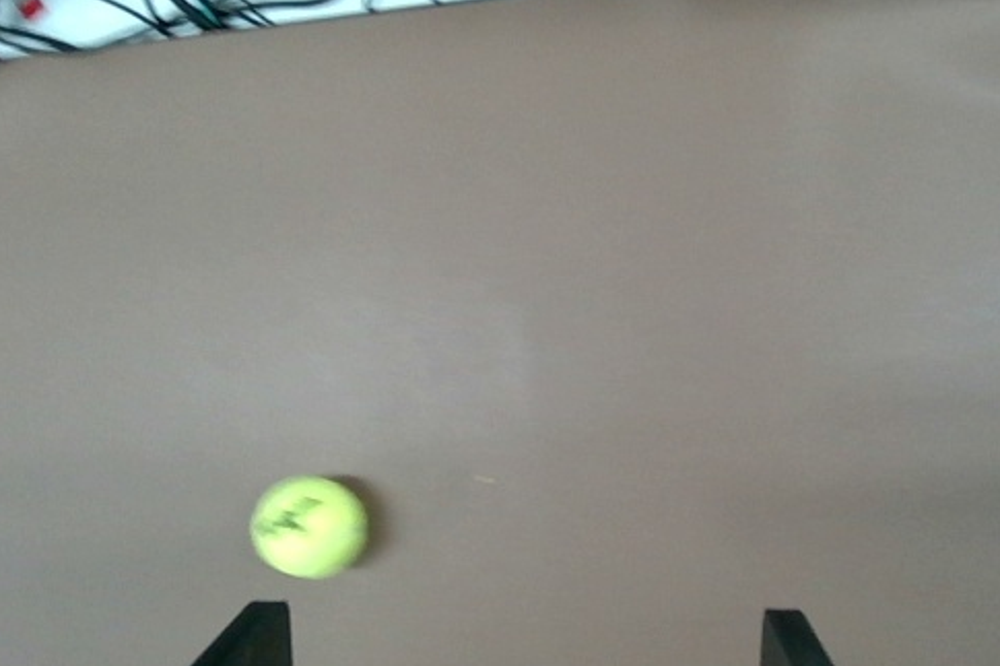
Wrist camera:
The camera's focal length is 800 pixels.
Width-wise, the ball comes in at 7.7 cm.
